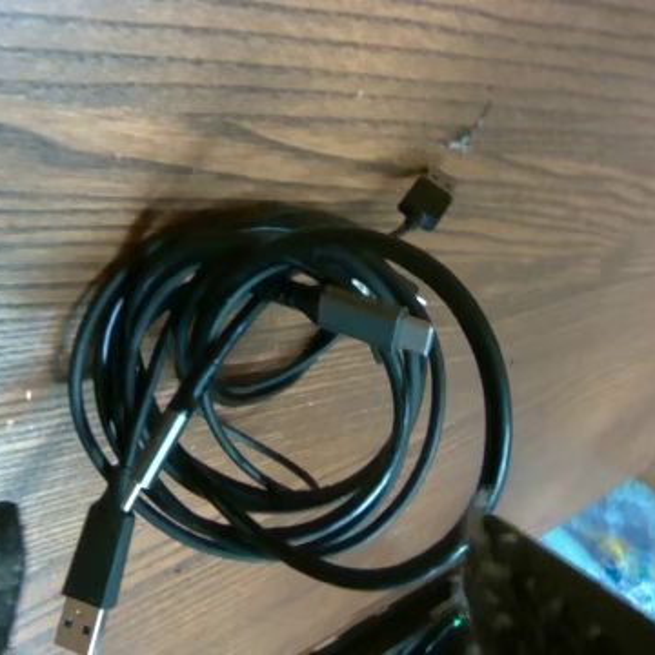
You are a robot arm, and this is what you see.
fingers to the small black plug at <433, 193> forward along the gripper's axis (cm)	14.6
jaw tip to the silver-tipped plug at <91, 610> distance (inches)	3.3
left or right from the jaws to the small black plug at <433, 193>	right
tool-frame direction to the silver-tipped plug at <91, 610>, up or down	down
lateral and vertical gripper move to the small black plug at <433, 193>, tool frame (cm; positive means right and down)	(6.7, -2.1)
